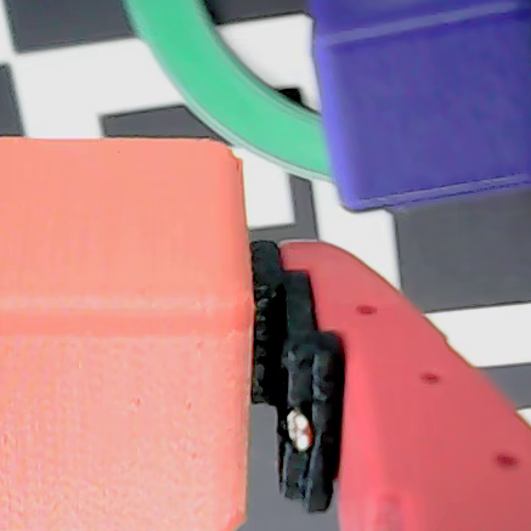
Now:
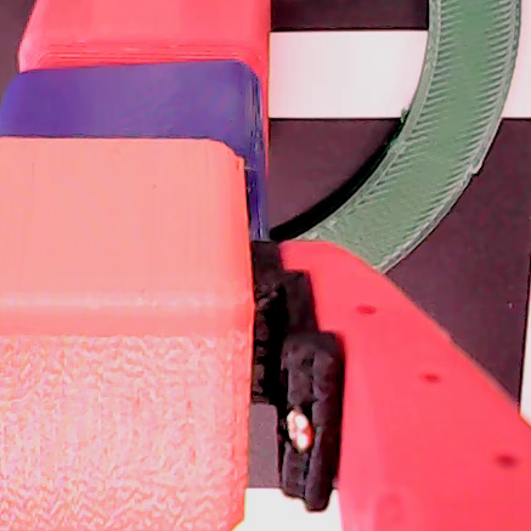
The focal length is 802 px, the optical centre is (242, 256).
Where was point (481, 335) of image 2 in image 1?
out of view
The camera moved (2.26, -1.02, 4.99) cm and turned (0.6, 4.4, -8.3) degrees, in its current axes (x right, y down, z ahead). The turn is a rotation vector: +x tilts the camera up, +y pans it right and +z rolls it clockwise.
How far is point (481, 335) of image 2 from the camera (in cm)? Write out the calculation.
Same point in image 1: out of view, so can't triangulate
Estimated depth ≈ 13.3 cm
